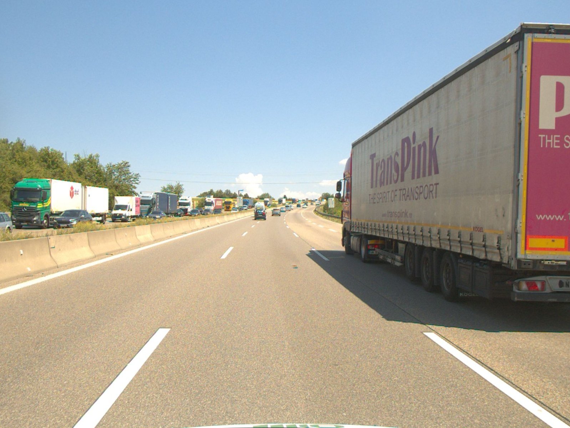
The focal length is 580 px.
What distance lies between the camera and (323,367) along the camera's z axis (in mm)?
5884

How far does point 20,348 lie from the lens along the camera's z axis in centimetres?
642

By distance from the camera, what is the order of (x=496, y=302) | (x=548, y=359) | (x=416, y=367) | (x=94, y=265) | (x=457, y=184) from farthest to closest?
(x=94, y=265), (x=457, y=184), (x=496, y=302), (x=548, y=359), (x=416, y=367)

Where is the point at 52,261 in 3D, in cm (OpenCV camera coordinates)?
(-608, 119, 1485)

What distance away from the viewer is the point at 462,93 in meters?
10.1

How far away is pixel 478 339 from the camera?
24.1ft

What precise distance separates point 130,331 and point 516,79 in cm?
617

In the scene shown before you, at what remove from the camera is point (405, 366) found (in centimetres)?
592

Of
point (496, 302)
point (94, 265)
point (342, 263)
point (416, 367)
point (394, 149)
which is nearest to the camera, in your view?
point (416, 367)

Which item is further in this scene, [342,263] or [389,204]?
[342,263]

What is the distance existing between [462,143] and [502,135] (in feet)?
5.20

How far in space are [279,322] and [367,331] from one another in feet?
4.14

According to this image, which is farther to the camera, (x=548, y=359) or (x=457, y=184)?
(x=457, y=184)

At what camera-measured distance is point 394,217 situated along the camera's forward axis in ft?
48.8

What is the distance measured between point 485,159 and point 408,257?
533 centimetres

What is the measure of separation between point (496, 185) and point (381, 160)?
8.00m

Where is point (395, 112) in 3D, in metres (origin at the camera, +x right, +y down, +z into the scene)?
(2.78, -2.44, 14.59)

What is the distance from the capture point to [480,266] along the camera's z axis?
938 centimetres

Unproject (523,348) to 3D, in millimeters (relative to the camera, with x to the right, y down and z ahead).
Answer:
(2812, 1516, 6888)

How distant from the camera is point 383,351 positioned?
6.58 metres

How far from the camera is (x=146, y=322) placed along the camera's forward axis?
26.2ft

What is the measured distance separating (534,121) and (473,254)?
9.25ft

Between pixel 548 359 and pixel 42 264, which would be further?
pixel 42 264
